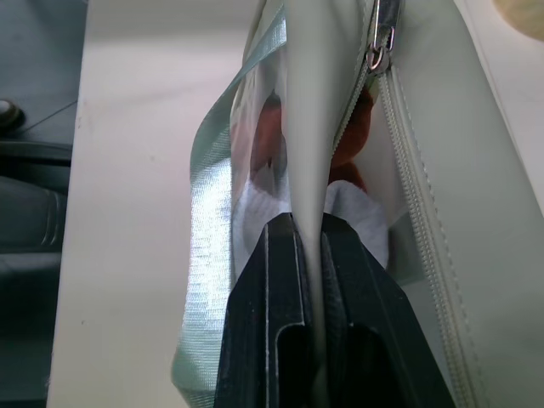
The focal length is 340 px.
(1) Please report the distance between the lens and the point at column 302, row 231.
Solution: Approx. 7.4 centimetres
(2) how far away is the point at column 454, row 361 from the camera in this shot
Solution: Approx. 7.1 centimetres
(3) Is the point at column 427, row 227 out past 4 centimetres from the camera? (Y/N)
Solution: Y
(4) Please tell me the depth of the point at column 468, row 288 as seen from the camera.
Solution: Approx. 7.8 centimetres
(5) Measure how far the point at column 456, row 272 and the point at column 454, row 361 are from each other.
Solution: Approx. 2.0 centimetres
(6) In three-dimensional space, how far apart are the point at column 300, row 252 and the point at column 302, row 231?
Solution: Approx. 0.5 centimetres
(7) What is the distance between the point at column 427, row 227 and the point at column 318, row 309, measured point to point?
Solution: Approx. 3.6 centimetres
